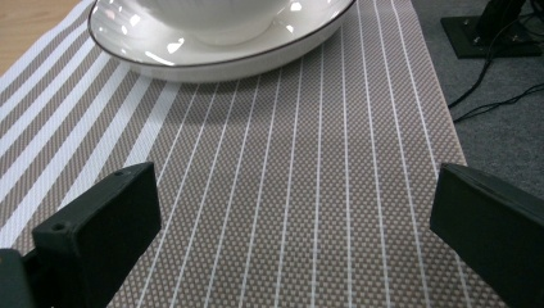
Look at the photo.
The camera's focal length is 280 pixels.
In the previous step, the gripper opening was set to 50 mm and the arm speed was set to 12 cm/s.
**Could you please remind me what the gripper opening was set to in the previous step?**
The gripper opening was set to 50 mm.

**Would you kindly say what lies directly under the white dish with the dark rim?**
A grey-brown and white striped mat lies under the dish.

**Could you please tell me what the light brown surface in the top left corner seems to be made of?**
It seems to be made of wood.

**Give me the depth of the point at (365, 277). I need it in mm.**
100 millimeters

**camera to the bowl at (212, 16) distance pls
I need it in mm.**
144 millimeters

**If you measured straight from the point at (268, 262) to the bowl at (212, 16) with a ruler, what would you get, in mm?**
123 millimeters

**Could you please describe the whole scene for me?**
White dishware, including a wide dish with a dark rim, sits near the top of the view on a striped woven mat. Two dark gripper fingers reach in from the left and right edges. A black stand-like object and some thin black cable are at the upper right, on a dark grey surface.

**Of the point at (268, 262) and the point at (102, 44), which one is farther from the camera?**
the point at (102, 44)

